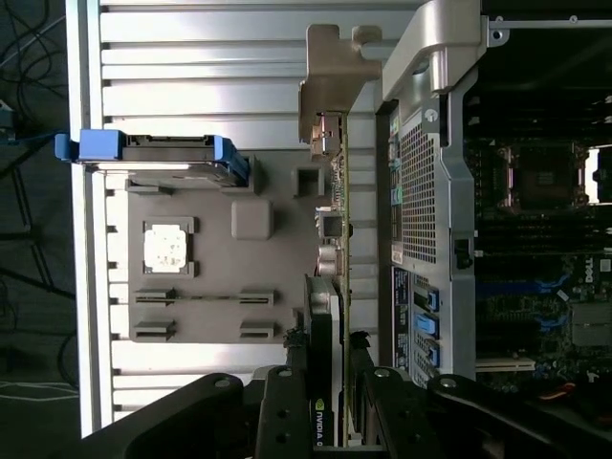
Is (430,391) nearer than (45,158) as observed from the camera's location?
Yes

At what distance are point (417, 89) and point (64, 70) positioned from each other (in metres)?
1.332

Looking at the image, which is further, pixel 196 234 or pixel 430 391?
pixel 196 234

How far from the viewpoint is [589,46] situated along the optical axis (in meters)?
0.288

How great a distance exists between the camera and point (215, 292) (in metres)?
0.406

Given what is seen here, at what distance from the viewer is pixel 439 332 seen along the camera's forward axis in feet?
0.885

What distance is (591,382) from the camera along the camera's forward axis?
15.81 inches

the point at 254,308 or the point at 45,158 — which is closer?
the point at 254,308

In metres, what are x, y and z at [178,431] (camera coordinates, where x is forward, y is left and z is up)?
(0.084, 0.028, -0.044)

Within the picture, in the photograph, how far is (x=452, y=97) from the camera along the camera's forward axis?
26.0 cm

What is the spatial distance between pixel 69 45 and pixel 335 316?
0.445 meters

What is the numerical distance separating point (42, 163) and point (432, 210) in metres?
1.341

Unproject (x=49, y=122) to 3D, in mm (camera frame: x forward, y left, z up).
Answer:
(1231, 846, 369)

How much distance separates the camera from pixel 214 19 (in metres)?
0.406

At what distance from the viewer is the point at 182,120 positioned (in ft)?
1.342

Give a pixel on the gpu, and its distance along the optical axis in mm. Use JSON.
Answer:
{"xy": [334, 278], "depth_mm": 154}

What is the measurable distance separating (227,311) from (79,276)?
0.544ft

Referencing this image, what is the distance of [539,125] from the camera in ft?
1.296
